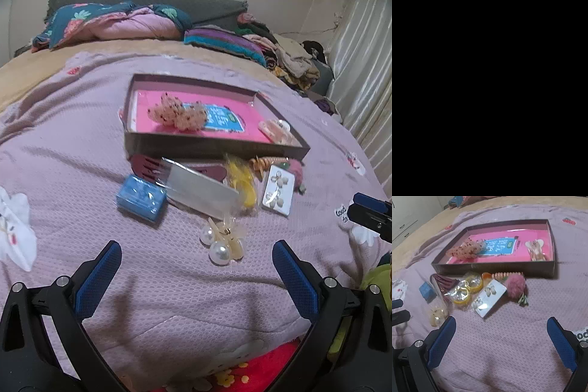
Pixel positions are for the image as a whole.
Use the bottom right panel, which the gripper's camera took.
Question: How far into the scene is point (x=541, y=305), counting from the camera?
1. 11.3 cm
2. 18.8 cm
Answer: 2

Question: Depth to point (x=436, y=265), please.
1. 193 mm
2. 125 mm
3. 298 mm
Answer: 3

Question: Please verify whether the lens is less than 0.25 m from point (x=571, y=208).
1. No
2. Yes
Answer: 1

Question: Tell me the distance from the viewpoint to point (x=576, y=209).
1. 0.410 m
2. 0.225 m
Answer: 1

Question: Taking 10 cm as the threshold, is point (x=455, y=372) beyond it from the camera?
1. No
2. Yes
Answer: 2

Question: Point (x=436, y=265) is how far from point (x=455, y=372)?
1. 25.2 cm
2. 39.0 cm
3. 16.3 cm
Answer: 1

